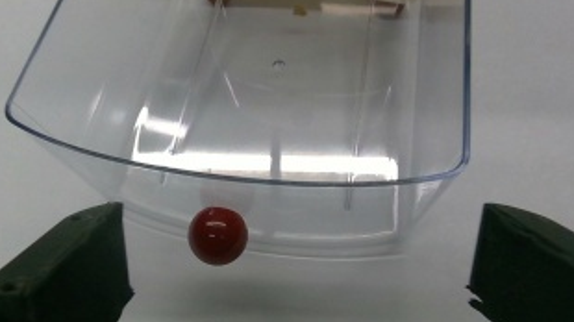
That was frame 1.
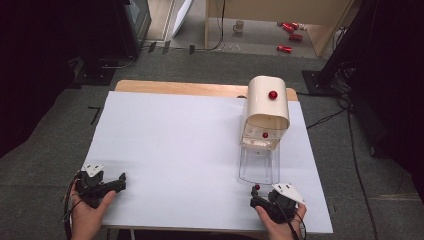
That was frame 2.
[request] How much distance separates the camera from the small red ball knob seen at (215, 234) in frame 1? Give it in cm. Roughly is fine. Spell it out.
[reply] eleven centimetres
